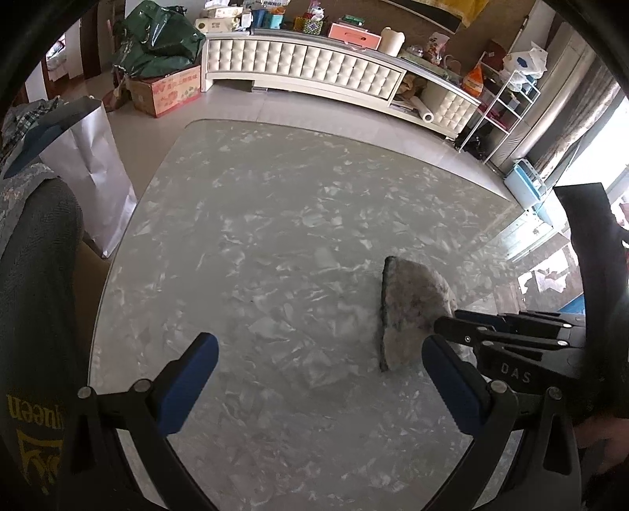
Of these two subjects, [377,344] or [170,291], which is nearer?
[170,291]

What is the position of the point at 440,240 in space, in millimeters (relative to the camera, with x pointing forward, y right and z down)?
(267, 150, -28)

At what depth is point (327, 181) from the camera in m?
0.263

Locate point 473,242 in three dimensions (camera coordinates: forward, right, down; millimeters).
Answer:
(286, 217, -29)

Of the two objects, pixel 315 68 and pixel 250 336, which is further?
pixel 315 68

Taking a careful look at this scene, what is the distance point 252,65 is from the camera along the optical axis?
95.5 cm

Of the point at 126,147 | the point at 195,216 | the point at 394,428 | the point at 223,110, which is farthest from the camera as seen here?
the point at 223,110

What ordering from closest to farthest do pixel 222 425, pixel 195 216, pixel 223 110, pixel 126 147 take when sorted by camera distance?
1. pixel 222 425
2. pixel 195 216
3. pixel 126 147
4. pixel 223 110

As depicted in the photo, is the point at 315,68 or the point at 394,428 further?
the point at 315,68

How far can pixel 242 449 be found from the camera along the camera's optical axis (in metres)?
0.128

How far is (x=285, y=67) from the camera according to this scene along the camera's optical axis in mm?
988

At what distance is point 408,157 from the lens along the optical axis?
33.6 cm

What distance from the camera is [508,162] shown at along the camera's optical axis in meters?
1.366

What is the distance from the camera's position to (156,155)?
2.493ft

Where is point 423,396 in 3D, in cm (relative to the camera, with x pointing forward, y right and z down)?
(17.6, 9.4, 11.9)

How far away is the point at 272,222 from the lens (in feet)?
0.721

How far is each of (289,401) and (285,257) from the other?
0.118 m

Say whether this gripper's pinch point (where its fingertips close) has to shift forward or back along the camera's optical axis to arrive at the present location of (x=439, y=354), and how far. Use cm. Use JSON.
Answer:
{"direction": "back", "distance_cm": 4.5}

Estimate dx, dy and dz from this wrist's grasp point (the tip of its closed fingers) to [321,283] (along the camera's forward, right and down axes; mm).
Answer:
(73, 4, -17)

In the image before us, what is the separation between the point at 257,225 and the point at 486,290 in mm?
280

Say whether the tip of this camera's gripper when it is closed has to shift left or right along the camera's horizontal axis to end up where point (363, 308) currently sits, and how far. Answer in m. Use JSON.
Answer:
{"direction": "right", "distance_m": 0.039}

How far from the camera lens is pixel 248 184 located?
234 mm

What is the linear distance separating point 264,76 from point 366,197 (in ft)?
4.187

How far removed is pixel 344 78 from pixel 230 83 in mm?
705

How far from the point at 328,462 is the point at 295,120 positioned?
1.251 meters

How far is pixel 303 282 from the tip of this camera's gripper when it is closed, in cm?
7.3

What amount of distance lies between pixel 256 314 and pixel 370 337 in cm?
9.5
